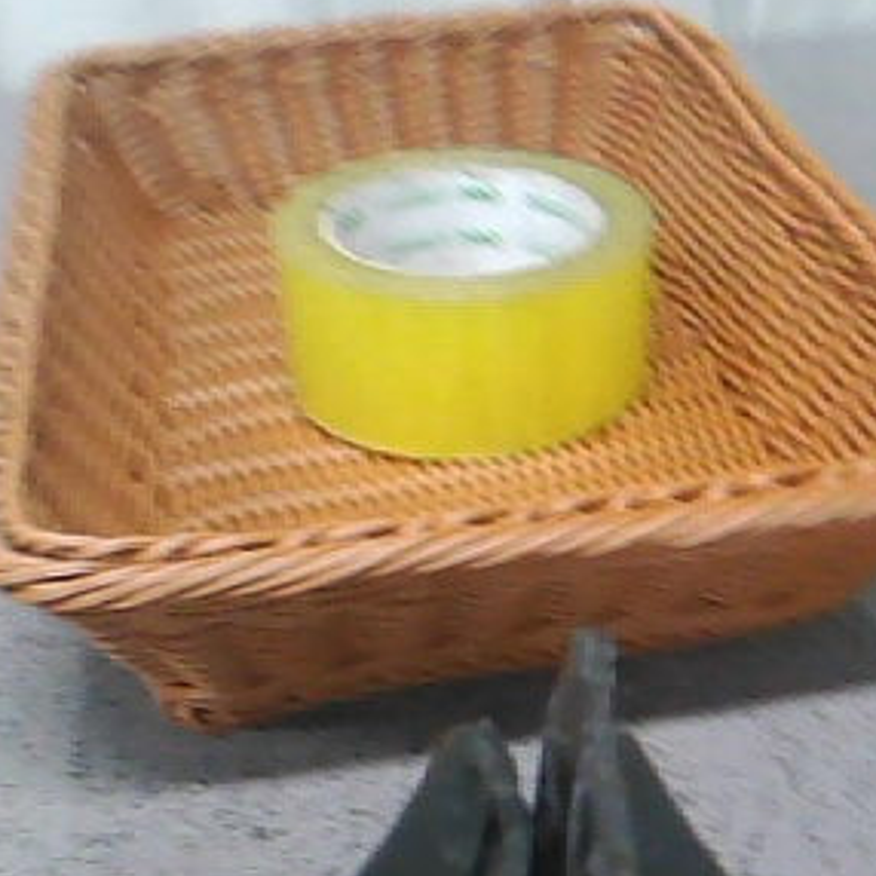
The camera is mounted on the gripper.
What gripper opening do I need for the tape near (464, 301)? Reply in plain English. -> 10.5 cm, roughly.
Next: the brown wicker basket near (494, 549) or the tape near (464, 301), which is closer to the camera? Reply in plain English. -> That would be the brown wicker basket.
